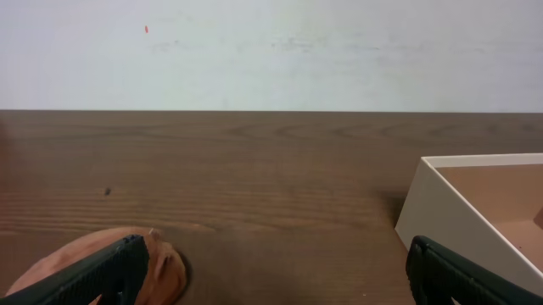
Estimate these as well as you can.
the brown plush toy at (165, 283) lateral side - Left.
tool tip to the brown plush toy at (165, 283) along axis - 3.0 inches.
